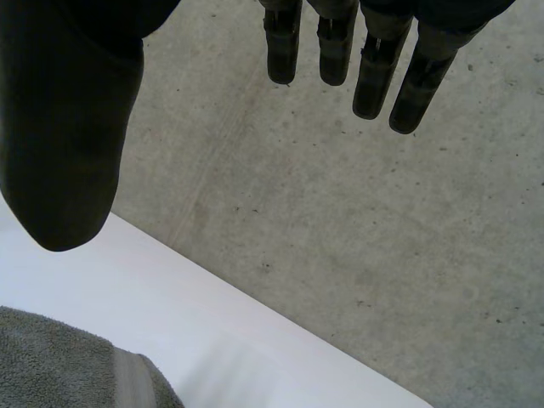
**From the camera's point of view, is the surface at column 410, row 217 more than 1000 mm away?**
nope

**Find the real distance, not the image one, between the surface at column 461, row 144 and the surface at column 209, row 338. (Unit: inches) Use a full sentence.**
The straight-line distance between the surface at column 461, row 144 and the surface at column 209, row 338 is 21.9 in.

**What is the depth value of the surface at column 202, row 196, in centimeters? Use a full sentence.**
The distance between the lens and the surface at column 202, row 196 is 72.6 cm.

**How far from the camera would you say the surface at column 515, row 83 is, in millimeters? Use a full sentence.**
The depth of the surface at column 515, row 83 is 591 mm.

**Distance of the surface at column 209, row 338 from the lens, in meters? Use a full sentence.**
The z-distance from the camera to the surface at column 209, row 338 is 0.510 m.

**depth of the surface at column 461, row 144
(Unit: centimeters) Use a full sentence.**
Relative to the camera, the surface at column 461, row 144 sits at a depth of 61.5 cm.

